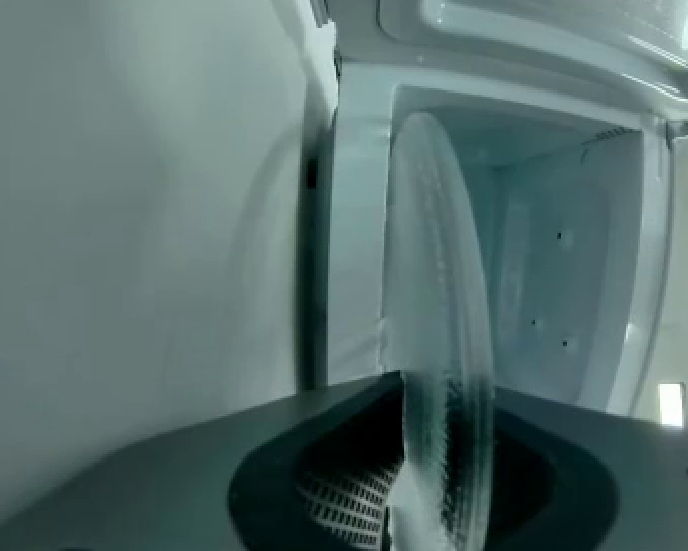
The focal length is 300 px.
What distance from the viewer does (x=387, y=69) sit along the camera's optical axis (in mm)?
128

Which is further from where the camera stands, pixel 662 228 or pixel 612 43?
pixel 662 228

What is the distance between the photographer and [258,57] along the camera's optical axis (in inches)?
3.55

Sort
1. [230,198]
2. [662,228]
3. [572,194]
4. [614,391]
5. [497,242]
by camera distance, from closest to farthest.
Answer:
[230,198] < [662,228] < [614,391] < [572,194] < [497,242]

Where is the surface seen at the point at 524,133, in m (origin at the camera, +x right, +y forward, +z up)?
(0.153, 0.211, 0.121)

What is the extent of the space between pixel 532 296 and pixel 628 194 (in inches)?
7.75

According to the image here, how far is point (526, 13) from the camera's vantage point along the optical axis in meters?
0.075

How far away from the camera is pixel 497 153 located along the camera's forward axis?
0.958 ft

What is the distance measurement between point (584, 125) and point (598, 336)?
0.527 ft

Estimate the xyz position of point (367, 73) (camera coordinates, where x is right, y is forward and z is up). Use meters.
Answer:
(0.008, 0.130, 0.100)

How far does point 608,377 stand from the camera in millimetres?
168

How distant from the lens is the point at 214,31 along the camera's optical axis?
0.063 m

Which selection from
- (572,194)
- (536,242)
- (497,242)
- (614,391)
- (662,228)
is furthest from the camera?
(497,242)

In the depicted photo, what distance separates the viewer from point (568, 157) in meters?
0.210

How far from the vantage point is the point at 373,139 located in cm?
13.8

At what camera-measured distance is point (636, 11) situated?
2.00 inches

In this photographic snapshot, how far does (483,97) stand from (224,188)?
0.135 metres

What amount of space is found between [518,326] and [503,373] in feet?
0.229

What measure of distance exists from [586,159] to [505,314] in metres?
0.239

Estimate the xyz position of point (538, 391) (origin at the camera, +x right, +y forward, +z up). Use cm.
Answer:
(20.9, 29.3, -14.0)
